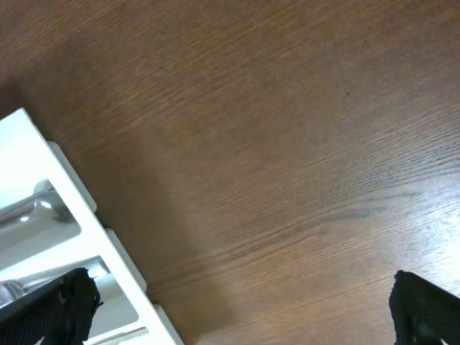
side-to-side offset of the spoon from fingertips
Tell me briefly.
Approximately 222 mm left.
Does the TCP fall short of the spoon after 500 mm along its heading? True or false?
False.
